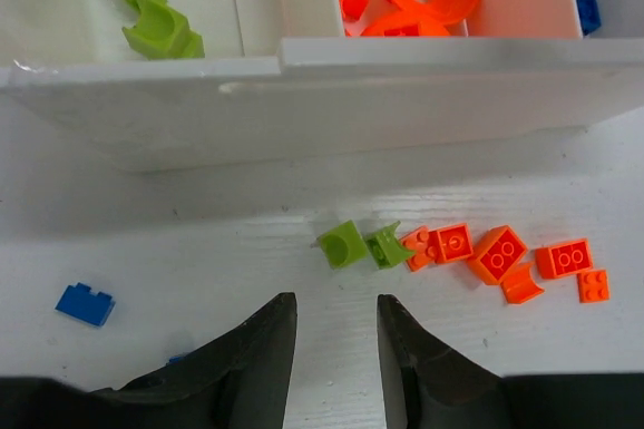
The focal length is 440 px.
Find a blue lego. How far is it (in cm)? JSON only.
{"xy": [86, 304], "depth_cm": 15.6}
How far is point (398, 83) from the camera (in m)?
0.116
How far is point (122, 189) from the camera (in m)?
0.169
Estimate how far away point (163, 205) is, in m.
0.172
